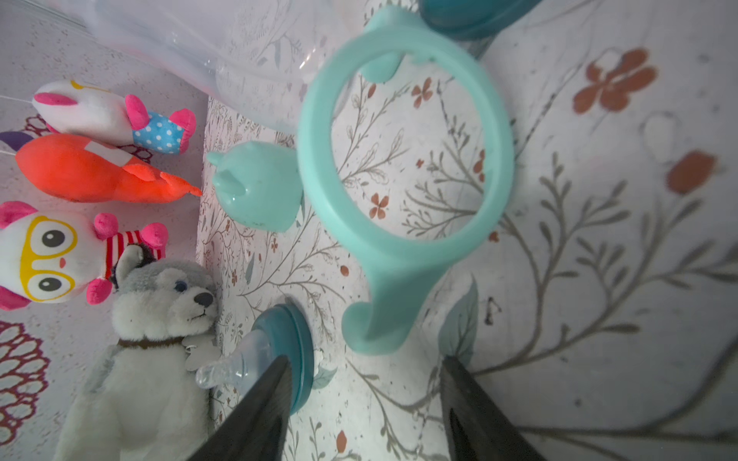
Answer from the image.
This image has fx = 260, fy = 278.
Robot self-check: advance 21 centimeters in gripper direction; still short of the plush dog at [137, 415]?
No.

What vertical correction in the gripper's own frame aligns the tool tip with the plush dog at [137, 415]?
Down 19.5 centimeters.

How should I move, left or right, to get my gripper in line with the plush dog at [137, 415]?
left

